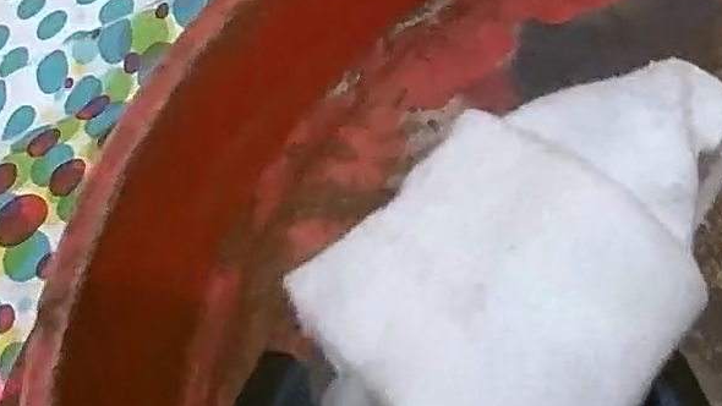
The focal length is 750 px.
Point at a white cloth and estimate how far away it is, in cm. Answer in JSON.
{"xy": [499, 318], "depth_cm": 10.8}
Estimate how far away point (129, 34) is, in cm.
33.7
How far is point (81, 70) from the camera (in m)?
0.347
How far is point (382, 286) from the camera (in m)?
0.115
